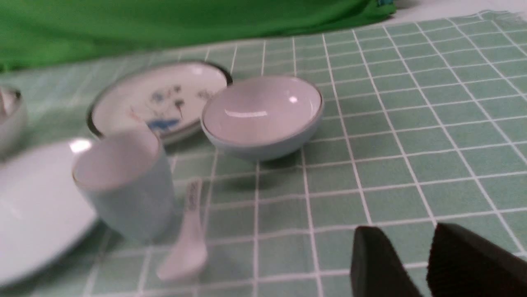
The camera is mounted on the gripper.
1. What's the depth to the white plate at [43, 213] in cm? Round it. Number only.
40
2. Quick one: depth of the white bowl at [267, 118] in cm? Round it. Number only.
45
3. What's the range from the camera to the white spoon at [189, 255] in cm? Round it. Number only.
31
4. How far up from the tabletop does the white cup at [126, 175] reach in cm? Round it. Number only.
8
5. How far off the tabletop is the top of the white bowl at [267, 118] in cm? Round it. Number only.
5
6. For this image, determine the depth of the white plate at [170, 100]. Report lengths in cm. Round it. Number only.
53
